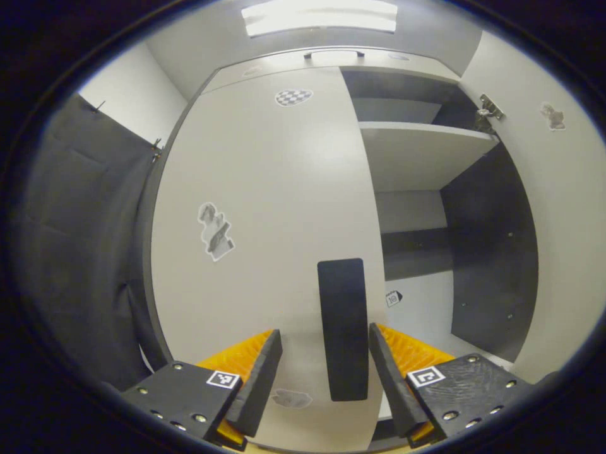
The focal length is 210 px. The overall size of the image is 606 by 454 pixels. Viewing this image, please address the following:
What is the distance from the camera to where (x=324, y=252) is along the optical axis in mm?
172

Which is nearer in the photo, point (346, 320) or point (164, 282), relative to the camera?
point (346, 320)

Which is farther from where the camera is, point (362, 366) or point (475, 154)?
point (475, 154)

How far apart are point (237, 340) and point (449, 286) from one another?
491 millimetres

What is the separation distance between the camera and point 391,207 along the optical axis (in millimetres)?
429

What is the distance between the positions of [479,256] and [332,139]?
38.4 cm

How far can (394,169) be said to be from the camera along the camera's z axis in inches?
13.03

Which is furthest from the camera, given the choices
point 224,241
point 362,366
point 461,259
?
point 461,259

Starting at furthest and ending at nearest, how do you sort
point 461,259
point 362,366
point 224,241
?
point 461,259
point 224,241
point 362,366

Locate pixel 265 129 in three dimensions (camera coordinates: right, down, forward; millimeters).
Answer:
(-48, -133, 215)

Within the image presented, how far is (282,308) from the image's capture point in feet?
0.55

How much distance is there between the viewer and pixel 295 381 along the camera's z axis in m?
0.15

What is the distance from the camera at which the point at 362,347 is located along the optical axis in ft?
0.43

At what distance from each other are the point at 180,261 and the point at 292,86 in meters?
0.31

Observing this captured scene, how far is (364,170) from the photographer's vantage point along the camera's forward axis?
0.18 meters

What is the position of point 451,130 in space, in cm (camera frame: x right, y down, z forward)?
(21.3, -16.5, 20.5)

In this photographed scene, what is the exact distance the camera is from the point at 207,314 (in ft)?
0.59

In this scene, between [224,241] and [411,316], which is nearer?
[224,241]

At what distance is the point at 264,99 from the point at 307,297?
29.2 cm

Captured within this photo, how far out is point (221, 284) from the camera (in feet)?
0.60

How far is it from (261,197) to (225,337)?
0.557 feet

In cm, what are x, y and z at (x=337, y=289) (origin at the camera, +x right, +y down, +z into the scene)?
(2.4, 5.1, 13.6)

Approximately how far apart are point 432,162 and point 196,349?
1.618 ft
